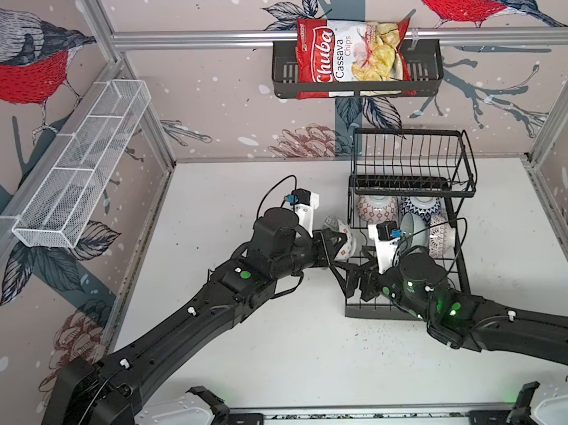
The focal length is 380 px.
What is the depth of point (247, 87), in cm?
107.7
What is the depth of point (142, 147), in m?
1.15
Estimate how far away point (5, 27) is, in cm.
67.5
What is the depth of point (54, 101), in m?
0.79
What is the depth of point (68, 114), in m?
0.82
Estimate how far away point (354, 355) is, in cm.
85.6
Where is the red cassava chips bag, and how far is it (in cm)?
(327, 51), 88.3 cm
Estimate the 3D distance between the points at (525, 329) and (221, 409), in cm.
50.3
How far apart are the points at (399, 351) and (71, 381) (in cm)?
63.4
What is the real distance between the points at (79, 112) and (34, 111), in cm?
8.9
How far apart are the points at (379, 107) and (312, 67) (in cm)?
32.2
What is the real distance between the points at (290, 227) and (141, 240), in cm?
70.5
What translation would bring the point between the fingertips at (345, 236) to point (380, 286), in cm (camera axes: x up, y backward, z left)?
-8.2, 7.9, -6.1
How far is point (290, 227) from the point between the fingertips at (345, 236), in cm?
20.6
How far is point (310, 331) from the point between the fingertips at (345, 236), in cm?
26.8
